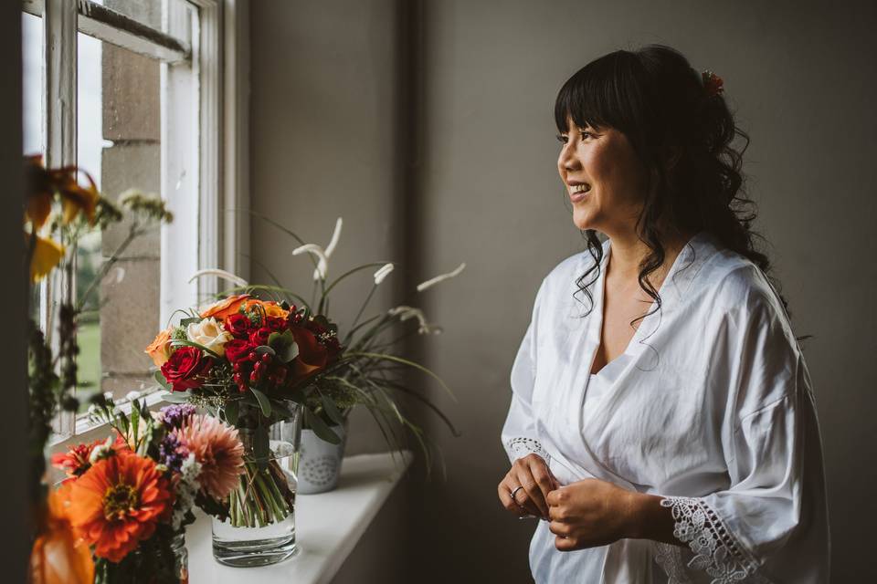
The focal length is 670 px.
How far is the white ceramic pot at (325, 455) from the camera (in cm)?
157.7
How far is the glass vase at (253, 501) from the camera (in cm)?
114.6
